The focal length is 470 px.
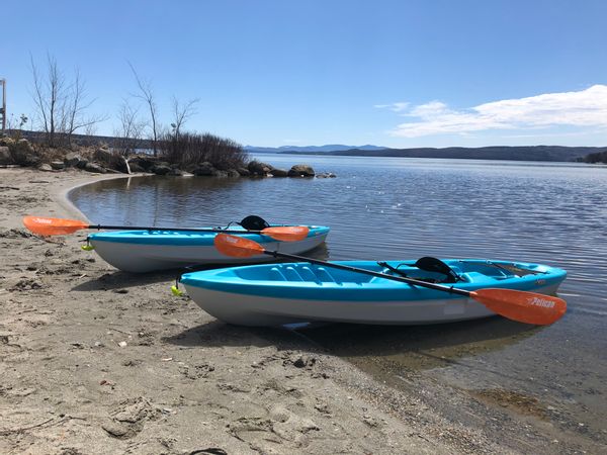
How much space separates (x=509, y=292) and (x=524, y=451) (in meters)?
2.02

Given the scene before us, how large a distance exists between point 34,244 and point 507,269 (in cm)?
777

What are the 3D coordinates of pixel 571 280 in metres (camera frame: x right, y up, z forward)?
(4.70, -0.93, 8.26)

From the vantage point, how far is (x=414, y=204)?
2009cm

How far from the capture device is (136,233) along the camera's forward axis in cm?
743

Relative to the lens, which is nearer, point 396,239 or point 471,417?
point 471,417

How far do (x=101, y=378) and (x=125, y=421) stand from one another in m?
0.75

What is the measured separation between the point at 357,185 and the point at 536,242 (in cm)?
2091

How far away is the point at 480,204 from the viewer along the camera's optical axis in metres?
20.6

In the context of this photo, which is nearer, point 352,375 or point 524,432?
point 524,432

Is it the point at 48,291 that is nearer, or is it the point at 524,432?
the point at 524,432

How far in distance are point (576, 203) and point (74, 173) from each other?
25222 millimetres

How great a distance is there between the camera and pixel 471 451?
10.3ft

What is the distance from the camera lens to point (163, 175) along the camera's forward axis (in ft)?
108

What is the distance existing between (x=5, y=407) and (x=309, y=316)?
113 inches

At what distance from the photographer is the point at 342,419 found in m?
3.28

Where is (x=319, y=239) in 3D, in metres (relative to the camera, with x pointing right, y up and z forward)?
(0.33, -0.24, 9.84)

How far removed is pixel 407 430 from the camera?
3273 mm

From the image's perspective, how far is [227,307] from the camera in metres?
4.83

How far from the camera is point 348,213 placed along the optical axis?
669 inches

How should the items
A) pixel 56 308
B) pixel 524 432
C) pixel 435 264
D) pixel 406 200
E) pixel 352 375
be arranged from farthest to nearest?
1. pixel 406 200
2. pixel 435 264
3. pixel 56 308
4. pixel 352 375
5. pixel 524 432

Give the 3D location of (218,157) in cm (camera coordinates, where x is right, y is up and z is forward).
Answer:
(-678, 557, 3728)

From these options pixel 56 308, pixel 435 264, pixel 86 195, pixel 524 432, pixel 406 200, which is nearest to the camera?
pixel 524 432
